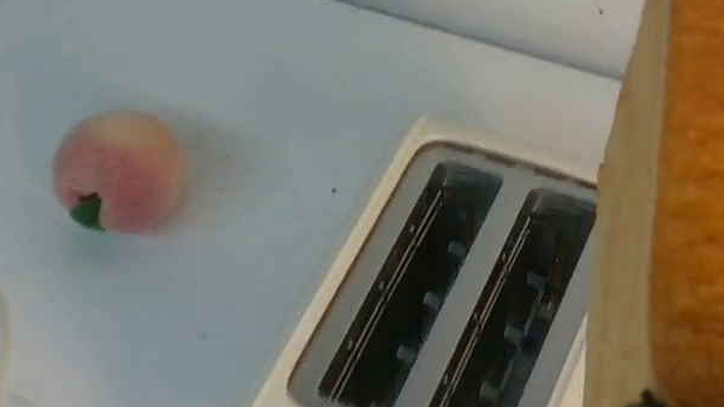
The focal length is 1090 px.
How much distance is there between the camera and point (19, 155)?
0.75 meters

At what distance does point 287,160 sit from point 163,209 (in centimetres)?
10.2

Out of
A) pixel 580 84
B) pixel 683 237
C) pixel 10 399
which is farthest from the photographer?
pixel 580 84

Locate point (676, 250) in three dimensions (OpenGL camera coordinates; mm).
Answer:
(29, -4, -101)

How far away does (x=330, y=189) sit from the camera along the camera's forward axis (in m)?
0.71

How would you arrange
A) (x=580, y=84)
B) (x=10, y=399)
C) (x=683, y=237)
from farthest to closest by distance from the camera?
(x=580, y=84) → (x=10, y=399) → (x=683, y=237)

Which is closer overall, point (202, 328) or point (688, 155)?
point (688, 155)

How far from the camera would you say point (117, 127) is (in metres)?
0.65

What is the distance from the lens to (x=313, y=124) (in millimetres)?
744

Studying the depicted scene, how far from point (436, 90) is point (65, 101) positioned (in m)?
0.27

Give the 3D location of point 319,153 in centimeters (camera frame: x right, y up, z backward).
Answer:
(-2.8, 3.4, -72.7)

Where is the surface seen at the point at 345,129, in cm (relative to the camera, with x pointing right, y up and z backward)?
(-1.1, 5.1, -73.8)

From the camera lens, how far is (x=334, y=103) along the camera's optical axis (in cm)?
75.3

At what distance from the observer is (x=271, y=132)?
0.74 metres

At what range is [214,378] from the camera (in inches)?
24.80

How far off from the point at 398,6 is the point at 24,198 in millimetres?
299

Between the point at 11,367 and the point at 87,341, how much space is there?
47 millimetres

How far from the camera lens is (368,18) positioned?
80.1 cm

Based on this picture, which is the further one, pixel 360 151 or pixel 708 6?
pixel 360 151

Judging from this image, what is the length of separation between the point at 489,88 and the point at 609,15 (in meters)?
0.09

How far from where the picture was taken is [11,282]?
2.240ft

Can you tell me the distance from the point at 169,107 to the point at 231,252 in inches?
5.44
